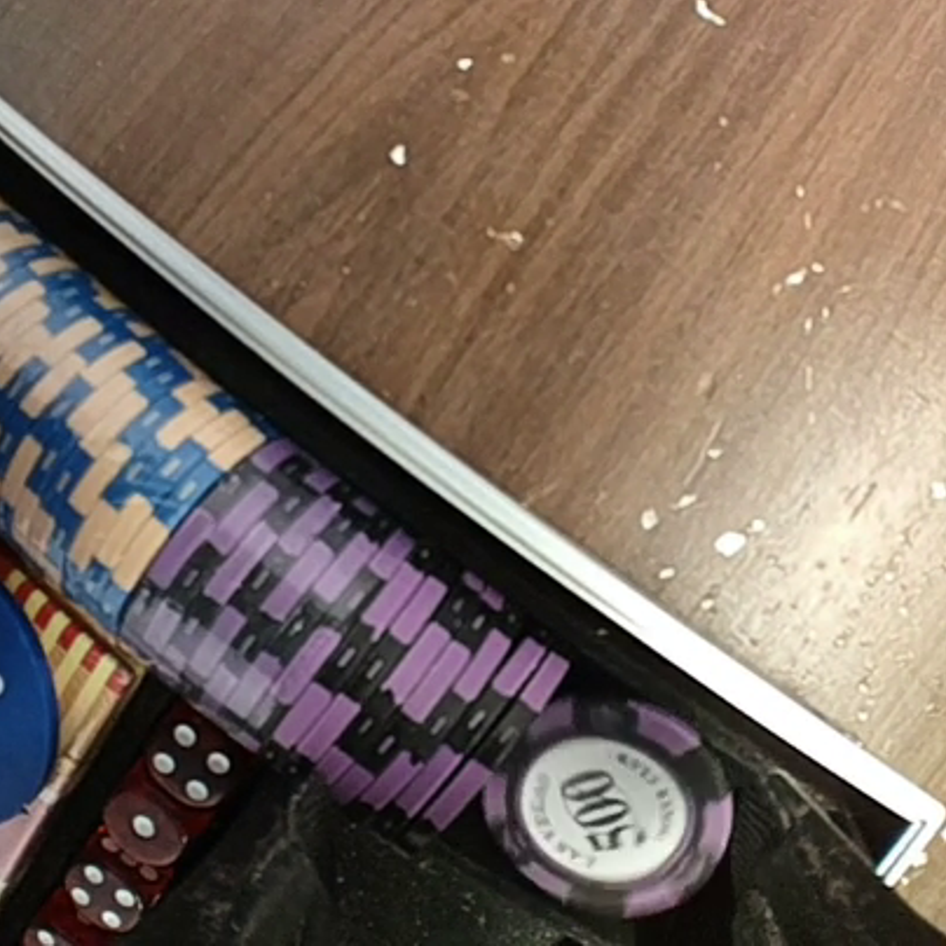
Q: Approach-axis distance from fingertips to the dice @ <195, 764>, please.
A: 0.012m.
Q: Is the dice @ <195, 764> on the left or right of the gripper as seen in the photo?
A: Left.
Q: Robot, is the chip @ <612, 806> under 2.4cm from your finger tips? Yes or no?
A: Yes.
